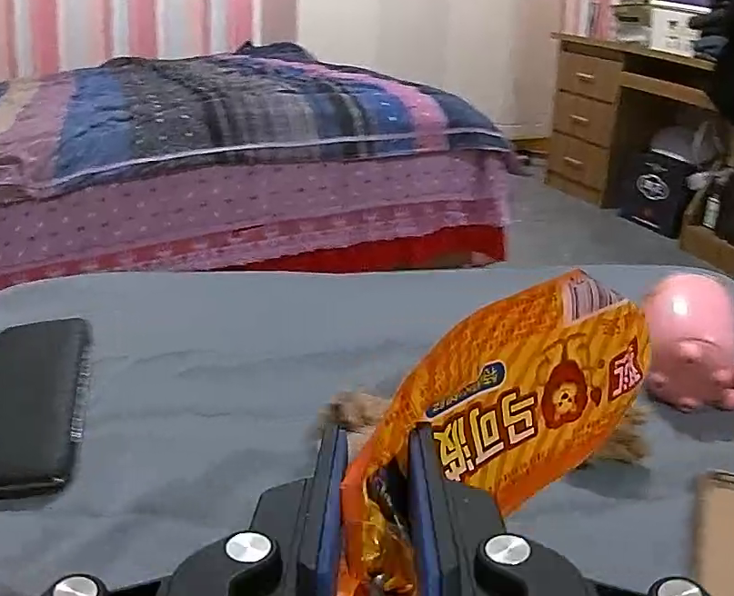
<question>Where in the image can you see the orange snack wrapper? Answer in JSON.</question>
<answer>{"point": [521, 399]}</answer>
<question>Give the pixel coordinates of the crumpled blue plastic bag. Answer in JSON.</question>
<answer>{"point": null}</answer>
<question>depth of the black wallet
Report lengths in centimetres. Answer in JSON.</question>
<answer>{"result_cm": 28.9}</answer>
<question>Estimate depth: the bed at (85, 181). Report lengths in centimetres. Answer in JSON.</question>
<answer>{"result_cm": 94.6}</answer>
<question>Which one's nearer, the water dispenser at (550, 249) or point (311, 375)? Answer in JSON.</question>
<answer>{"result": null}</answer>
